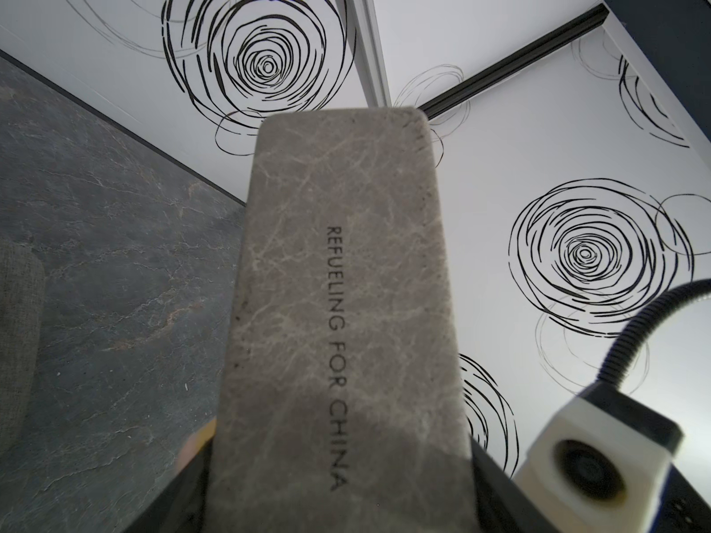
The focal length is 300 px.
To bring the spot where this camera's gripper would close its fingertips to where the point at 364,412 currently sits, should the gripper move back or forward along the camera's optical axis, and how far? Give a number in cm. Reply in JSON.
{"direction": "back", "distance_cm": 1.8}

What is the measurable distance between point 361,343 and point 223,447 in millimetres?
43

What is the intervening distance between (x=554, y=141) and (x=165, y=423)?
2.860ft

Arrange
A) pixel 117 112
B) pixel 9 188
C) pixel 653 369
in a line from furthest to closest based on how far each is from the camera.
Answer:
pixel 653 369, pixel 117 112, pixel 9 188

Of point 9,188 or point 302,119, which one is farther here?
point 9,188

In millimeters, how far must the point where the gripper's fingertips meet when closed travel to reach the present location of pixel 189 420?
366

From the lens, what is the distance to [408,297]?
0.088m

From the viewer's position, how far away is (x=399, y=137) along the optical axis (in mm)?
113

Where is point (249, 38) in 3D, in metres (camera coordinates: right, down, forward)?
(-0.169, -0.337, 0.467)

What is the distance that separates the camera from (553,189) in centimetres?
68.1

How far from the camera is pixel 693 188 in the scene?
2.039 ft

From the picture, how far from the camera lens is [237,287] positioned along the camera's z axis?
0.296 ft

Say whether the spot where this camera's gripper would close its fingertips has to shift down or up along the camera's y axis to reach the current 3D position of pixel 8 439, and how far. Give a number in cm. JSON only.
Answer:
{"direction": "down", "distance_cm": 6.2}

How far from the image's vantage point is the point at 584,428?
0.110 m

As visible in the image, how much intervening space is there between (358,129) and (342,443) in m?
0.099

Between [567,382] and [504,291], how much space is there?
0.666 ft

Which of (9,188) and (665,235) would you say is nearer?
(9,188)

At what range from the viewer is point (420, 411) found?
7.7 centimetres

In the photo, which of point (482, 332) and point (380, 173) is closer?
point (380, 173)

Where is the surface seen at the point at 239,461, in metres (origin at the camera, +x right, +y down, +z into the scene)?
(-0.029, 0.046, 0.073)

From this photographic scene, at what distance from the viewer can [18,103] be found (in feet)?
1.049

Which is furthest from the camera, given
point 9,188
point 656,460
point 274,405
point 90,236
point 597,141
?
point 597,141

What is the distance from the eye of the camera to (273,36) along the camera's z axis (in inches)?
18.83

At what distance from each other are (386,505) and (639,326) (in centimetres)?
17.4

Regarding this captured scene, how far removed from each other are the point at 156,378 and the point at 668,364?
864mm

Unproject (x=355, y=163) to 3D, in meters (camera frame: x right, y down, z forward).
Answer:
(0.000, -0.034, 0.107)

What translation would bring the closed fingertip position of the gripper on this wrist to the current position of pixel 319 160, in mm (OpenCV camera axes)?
(-9, -87, 12)
